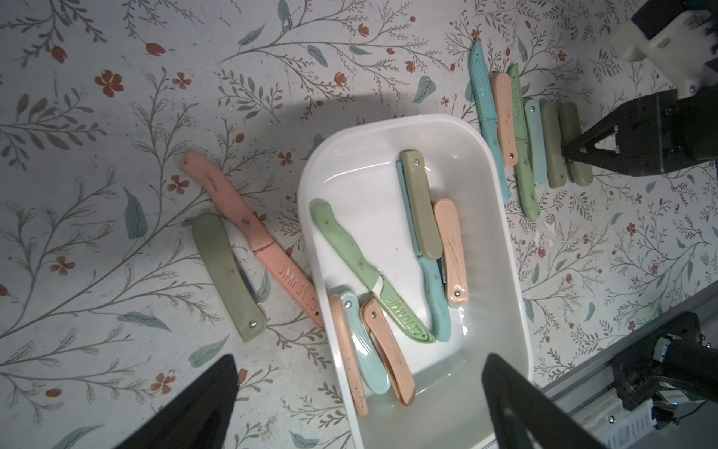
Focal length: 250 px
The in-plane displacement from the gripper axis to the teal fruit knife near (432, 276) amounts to 72mm to the right and 66mm down.
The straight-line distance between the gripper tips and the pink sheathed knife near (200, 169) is 175mm.
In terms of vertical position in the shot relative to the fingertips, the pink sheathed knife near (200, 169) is further up.
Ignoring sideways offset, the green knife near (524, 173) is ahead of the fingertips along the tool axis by 223mm.
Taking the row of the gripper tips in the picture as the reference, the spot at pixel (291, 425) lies below it.
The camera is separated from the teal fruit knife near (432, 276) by 246mm.
